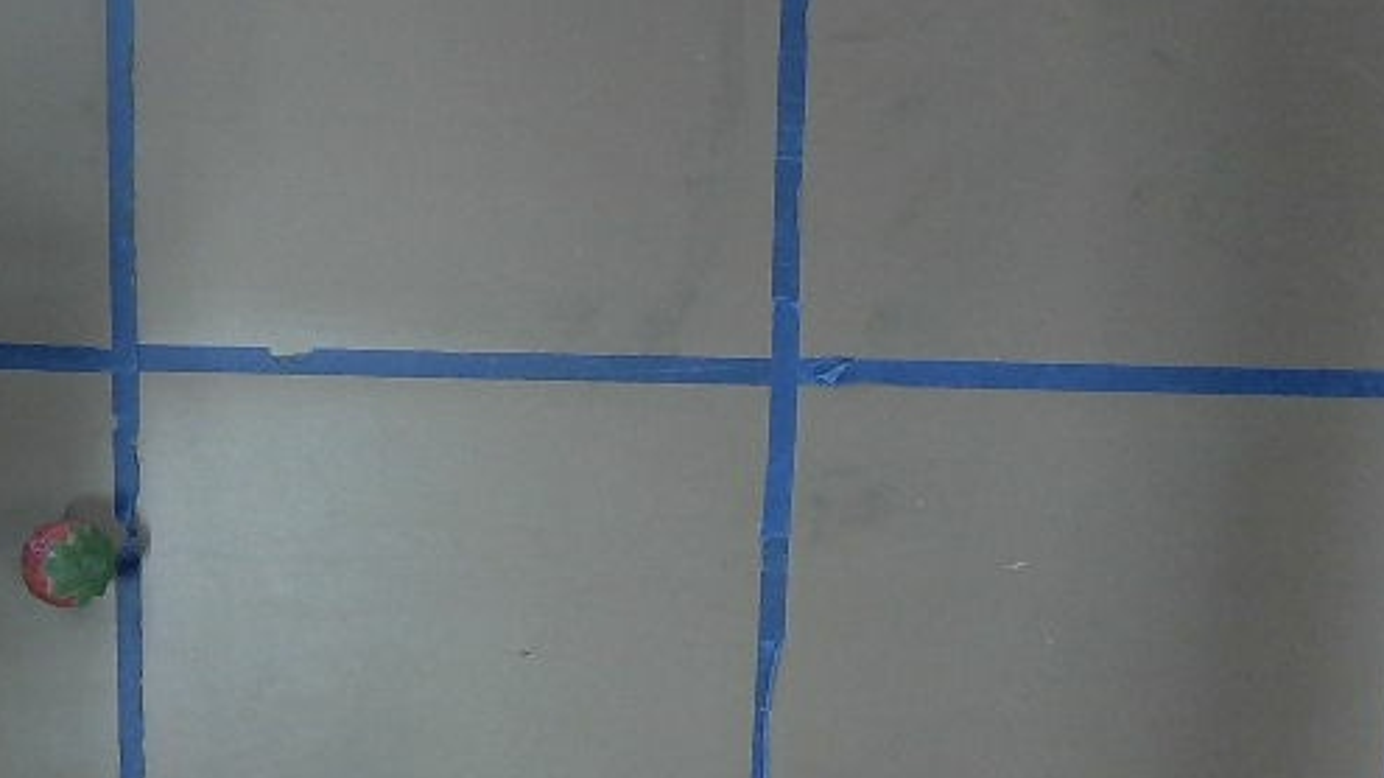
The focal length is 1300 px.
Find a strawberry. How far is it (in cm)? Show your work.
Location: (68, 558)
Edge pixels: (69, 519), (69, 605)
Size in pixels = 605 − 519 = 86 px
Physical size ≈ 3.1 cm
Depth = focal length × physical size ÷ size in pixels = 1300 × 3.1 ÷ 86 = 46.9 cm
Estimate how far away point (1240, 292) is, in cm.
46.3
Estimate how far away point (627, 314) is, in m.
0.472
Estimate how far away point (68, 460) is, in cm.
48.5
